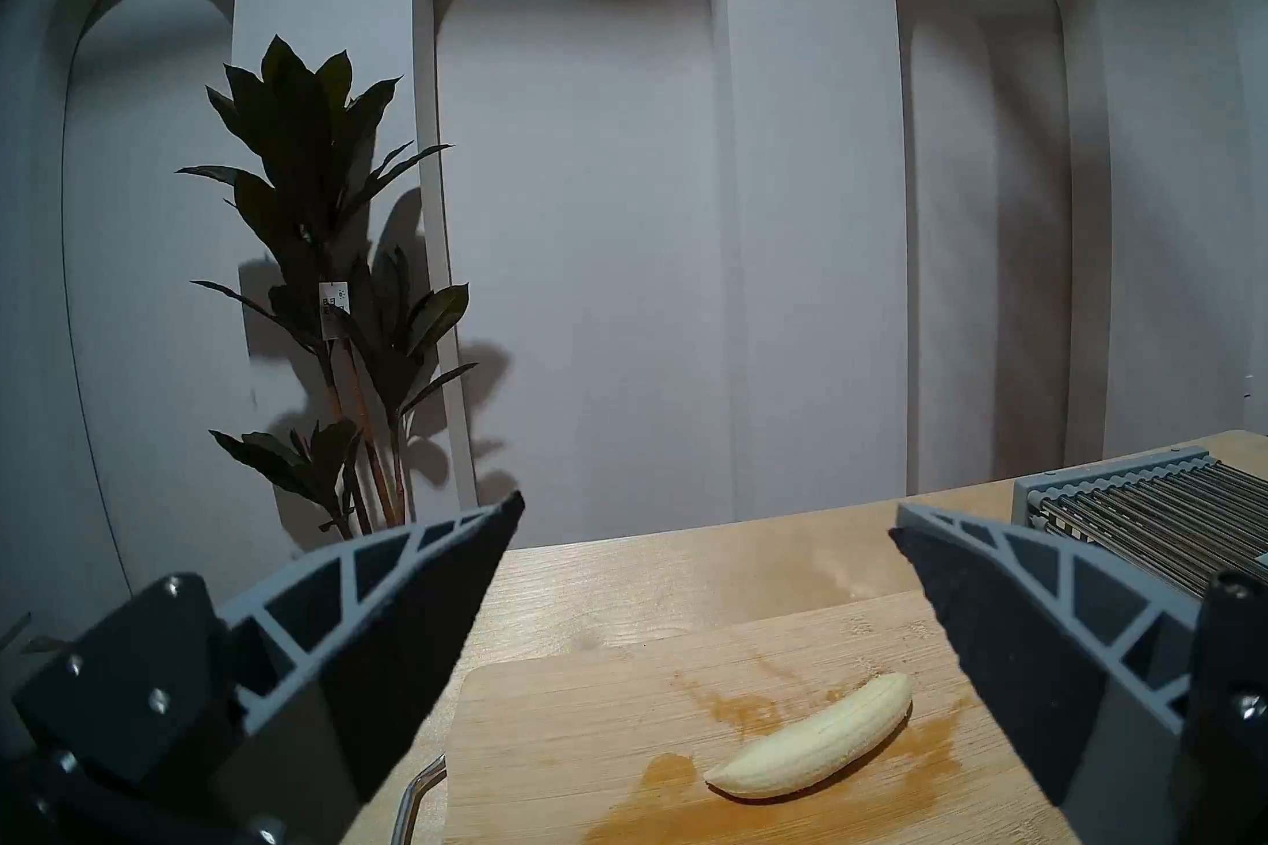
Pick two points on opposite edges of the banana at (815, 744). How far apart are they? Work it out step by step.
Physical size ≈ 2.9 cm
Endpoints: (803, 720), (831, 774)
Size in the image = sqrt((831 - 803)^2 + (774 - 720)^2) = 61 px
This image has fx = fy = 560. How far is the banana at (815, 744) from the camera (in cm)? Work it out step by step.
Distance = focal length * physical size / size in the image = 560 * 2.9 / 61 = 26.6 cm
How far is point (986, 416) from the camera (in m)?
1.971
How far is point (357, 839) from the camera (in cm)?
22.6
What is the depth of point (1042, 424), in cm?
202.9
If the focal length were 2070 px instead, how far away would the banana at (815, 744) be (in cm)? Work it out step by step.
Distance = focal length * physical size / size in the image = 2070 * 2.9 / 61 = 98.4 cm
